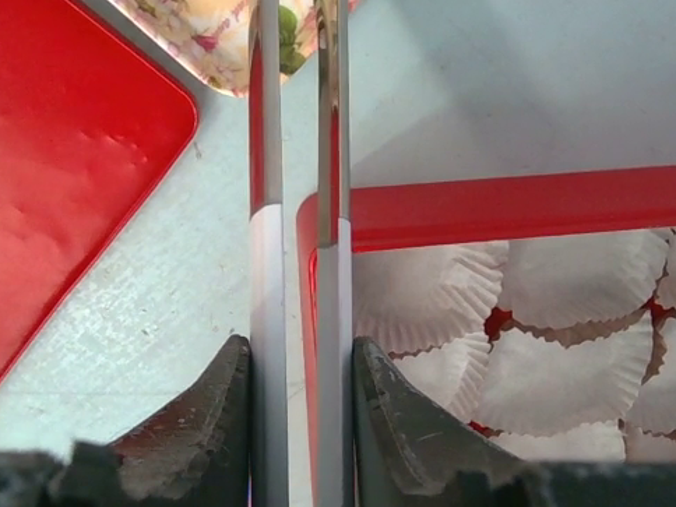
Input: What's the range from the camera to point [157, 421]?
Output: 9.1 cm
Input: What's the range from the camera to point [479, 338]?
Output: 28.0 cm
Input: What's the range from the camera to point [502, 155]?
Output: 27.1 cm
